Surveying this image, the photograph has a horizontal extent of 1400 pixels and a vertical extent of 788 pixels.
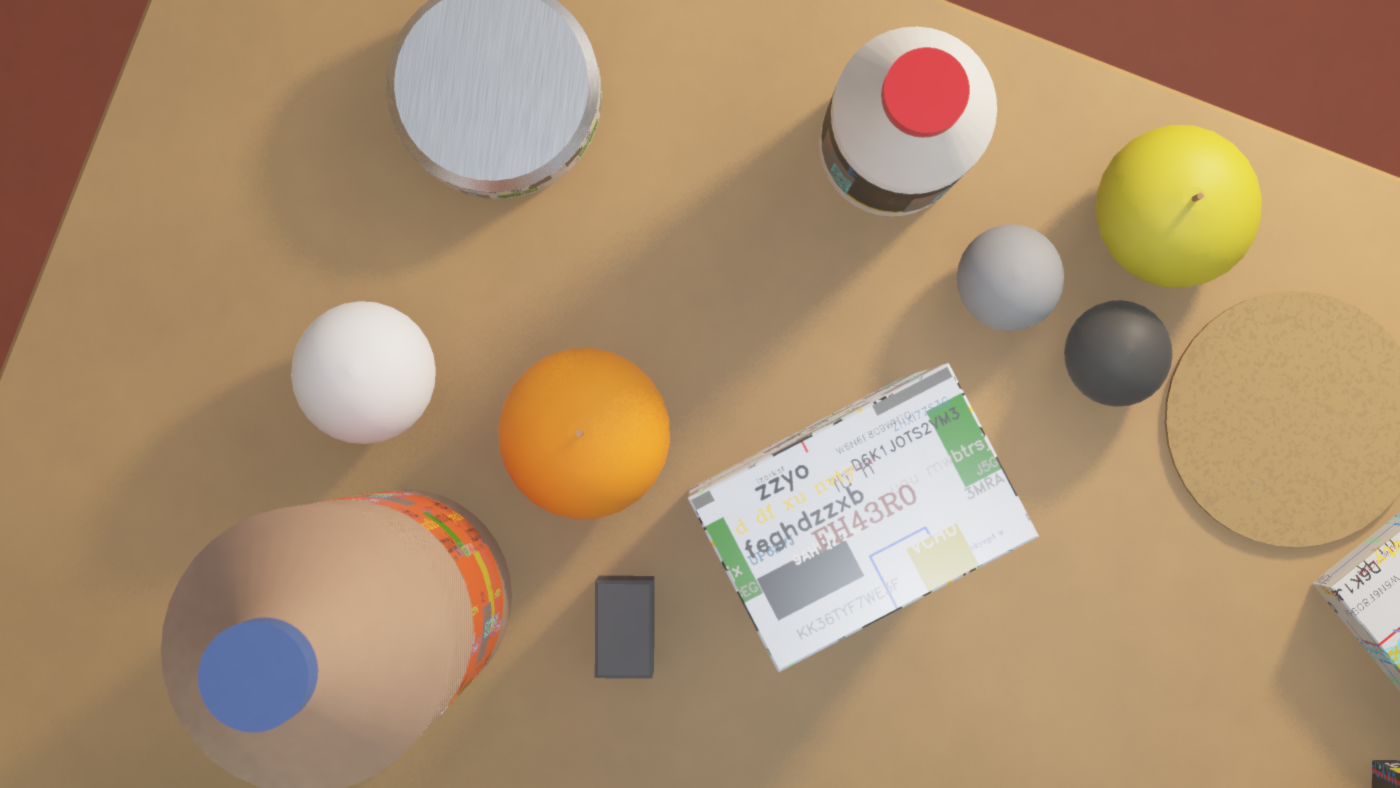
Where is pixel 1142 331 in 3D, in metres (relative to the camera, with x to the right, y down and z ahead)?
(0.174, -0.025, 0.882)

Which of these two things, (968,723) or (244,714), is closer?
(244,714)

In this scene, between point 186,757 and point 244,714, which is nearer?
point 244,714

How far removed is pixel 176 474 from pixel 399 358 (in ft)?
0.392

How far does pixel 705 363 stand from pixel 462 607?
0.216 meters

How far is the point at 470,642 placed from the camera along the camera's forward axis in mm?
758

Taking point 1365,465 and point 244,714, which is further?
point 1365,465

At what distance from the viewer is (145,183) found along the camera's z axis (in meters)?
0.924

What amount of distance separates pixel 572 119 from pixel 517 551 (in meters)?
0.178

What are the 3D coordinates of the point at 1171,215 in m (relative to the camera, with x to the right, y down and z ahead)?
(0.182, -0.069, 0.865)

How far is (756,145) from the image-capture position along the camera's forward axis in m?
0.924

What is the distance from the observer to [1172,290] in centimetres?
92.3

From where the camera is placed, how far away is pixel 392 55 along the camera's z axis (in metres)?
0.892

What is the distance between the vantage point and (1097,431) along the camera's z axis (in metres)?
0.921

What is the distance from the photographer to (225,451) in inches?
36.28

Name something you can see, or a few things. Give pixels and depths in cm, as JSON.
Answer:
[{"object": "box", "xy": [861, 514], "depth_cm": 74.8}, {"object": "ball", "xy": [1010, 277], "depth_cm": 88.0}]

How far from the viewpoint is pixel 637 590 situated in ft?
2.907

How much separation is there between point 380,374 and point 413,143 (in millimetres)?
95
